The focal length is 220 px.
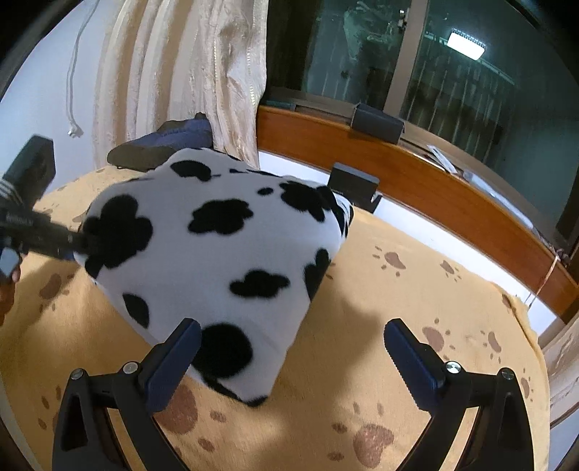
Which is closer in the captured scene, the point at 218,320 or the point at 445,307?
the point at 218,320

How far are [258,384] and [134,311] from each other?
4.05 inches

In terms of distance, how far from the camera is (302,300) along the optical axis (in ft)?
0.529

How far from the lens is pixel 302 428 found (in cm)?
13.0

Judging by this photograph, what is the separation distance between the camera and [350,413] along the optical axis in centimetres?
14.4

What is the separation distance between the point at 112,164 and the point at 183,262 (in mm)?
505

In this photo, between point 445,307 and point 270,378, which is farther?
point 445,307

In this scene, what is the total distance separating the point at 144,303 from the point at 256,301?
0.082 m

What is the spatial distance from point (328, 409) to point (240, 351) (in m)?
0.093

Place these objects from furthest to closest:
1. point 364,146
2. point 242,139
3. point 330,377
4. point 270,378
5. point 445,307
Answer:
point 242,139 > point 364,146 > point 445,307 > point 330,377 > point 270,378

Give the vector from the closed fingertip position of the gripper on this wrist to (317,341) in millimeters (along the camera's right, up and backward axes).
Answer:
(23, -47, -68)

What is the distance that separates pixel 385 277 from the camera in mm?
297

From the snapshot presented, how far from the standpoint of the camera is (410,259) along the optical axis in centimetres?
35.3

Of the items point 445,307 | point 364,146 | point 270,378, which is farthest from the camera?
point 364,146

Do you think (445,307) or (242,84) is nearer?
(445,307)

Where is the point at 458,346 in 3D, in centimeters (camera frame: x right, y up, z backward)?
(22.3, -12.6, -21.5)

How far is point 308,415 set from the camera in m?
0.139

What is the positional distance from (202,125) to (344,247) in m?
0.431

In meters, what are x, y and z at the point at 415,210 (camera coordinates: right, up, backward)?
(0.239, 0.081, -0.375)

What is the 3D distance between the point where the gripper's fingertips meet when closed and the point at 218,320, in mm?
48

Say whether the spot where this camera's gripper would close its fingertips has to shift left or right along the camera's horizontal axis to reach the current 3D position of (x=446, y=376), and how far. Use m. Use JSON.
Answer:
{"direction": "right", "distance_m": 0.054}

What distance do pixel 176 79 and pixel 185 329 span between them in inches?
28.99

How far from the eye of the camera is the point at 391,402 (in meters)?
0.154

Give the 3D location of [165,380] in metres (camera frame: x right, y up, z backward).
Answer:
(-0.048, -0.048, -0.063)

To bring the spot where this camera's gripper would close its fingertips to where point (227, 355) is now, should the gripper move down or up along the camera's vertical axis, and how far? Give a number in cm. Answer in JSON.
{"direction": "down", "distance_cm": 2.6}

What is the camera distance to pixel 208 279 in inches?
5.60

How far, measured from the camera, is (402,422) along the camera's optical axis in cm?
13.7
